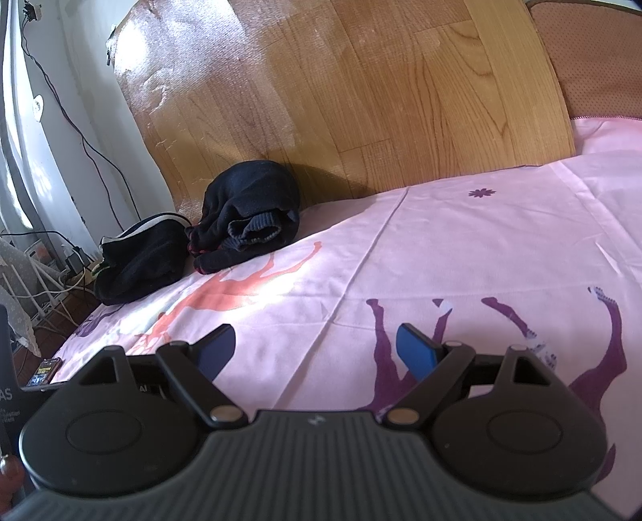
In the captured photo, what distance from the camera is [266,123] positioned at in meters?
0.400

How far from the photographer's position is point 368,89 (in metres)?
0.319

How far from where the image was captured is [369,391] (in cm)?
14.1

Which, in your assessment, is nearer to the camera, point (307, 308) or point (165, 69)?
point (307, 308)

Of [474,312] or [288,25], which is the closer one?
[474,312]

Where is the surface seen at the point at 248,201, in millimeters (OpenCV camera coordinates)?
(-93, -80, 348)

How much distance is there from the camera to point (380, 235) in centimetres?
29.6

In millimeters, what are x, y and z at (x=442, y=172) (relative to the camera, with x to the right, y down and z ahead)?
(146, -118, 336)

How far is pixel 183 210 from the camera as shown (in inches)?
22.08

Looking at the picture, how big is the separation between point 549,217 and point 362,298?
18.0cm

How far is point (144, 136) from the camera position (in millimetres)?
499

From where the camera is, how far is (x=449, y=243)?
0.769 ft

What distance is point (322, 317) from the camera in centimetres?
21.2

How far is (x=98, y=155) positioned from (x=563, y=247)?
908mm

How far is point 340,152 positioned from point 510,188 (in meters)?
0.223

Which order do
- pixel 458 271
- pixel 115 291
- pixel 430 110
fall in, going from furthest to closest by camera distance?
pixel 115 291 > pixel 430 110 > pixel 458 271

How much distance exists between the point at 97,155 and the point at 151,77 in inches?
12.06

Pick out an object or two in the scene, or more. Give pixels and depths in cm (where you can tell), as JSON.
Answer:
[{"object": "wooden headboard", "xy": [361, 100], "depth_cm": 33.1}, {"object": "brown cushion", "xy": [594, 60]}]
